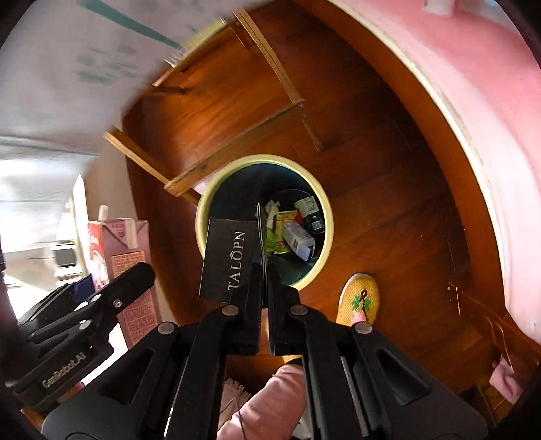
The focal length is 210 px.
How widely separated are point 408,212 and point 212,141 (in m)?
0.652

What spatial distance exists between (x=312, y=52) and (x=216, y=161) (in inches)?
20.28

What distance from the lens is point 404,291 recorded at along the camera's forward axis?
46.3 cm

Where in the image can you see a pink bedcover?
(490,101)

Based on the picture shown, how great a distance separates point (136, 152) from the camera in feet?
1.373

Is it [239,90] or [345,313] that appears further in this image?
[239,90]

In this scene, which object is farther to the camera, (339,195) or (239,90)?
(239,90)

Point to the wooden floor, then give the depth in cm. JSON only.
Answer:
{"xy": [388, 176], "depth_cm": 48.0}

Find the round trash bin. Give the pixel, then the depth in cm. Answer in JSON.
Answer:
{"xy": [327, 215], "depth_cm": 31.1}

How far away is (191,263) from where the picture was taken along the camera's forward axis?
0.720m

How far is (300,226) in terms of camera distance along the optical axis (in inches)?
19.07

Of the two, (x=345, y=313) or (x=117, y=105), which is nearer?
(x=117, y=105)

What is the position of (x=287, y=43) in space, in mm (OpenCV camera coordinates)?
(82, -617, 572)

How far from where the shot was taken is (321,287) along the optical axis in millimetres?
551

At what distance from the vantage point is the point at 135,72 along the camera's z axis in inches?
2.76

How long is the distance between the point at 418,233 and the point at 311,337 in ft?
1.836

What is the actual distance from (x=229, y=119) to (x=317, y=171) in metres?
0.348

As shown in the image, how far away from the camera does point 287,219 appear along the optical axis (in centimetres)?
49.7

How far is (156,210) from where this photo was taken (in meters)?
0.776

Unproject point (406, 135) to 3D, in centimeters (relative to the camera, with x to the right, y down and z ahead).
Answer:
(39.6, -21.5, 45.4)

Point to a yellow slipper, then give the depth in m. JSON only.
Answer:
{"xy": [360, 298], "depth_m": 0.465}

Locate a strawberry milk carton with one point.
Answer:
(124, 257)
